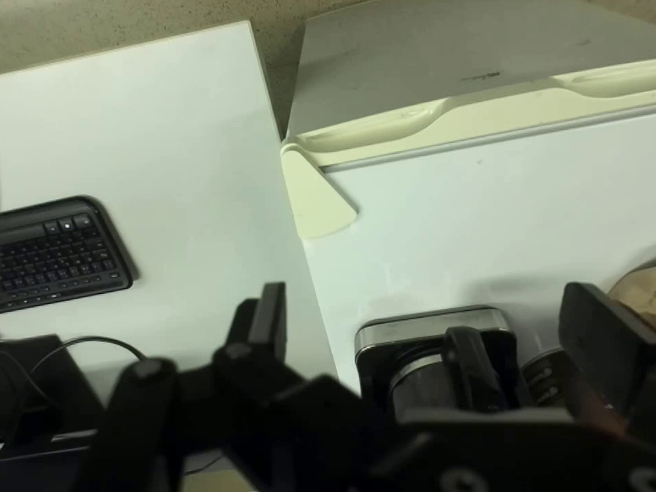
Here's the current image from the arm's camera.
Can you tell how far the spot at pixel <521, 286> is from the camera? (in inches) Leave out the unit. 25.1
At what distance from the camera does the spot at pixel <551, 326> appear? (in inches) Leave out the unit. 26.5
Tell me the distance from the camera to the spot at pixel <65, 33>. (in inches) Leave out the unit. 50.8
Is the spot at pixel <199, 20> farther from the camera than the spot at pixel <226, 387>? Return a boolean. True
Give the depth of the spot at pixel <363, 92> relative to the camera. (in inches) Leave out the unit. 24.0
